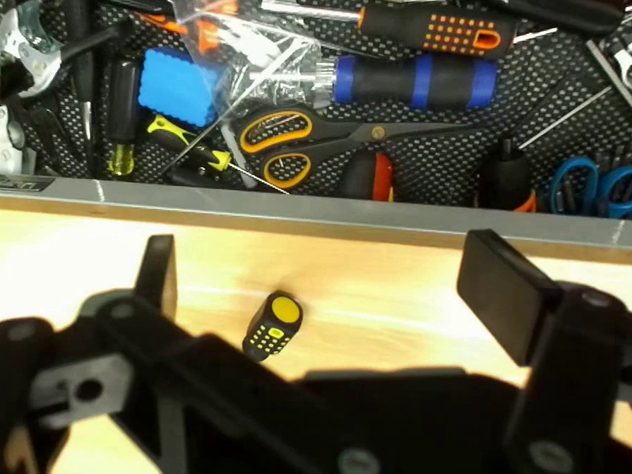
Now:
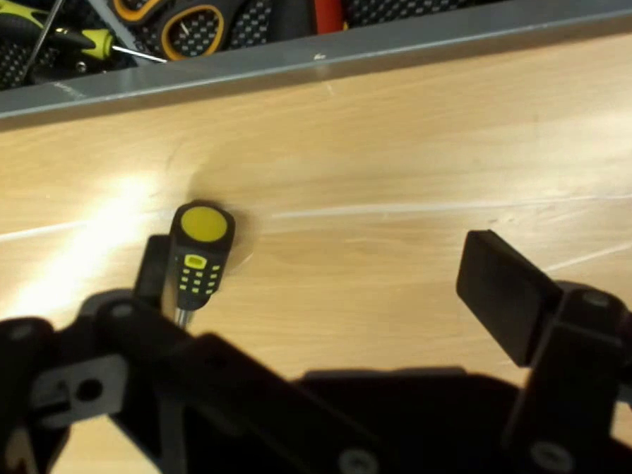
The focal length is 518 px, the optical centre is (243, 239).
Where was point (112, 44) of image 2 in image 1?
[230, 162]
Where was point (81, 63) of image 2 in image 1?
[202, 168]
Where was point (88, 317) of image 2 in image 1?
on the gripper
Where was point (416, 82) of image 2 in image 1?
[439, 255]
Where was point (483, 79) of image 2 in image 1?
hidden
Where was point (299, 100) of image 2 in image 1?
[364, 249]
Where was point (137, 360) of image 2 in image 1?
on the gripper
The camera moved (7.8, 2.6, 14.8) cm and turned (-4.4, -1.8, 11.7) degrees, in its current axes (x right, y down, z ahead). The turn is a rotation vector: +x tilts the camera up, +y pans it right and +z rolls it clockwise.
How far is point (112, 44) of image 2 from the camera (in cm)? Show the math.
Match in image 1: (230, 162)
Lens distortion: small
Corrected for the turn = (230, 162) rotated by (4.4, 1.8, -11.7) degrees = (226, 124)
Disparity in x = 226 - 112 = 114 px
Pixels from centre = 226 - 243 = -17 px
Depth = (focal length * move right - pixels from centre * move ahead) / disparity = (518 * 7.8 - (-17) * 14.8) / 114 = (4040.4 - (-251.6)) / 114 = 4292 / 114 = 37.6 cm
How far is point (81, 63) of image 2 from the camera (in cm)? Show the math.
Match in image 1: (202, 168)
Lens distortion: small
Corrected for the turn = (202, 168) rotated by (4.4, 1.8, -11.7) degrees = (200, 136)
Disparity in x = 200 - 81 = 119 px
Pixels from centre = 200 - 243 = -43 px
Depth = (focal length * move right - pixels from centre * move ahead) / disparity = (518 * 7.8 - (-43) * 14.8) / 119 = (4040.4 - (-636.4)) / 119 = 4676.8 / 119 = 39.3 cm
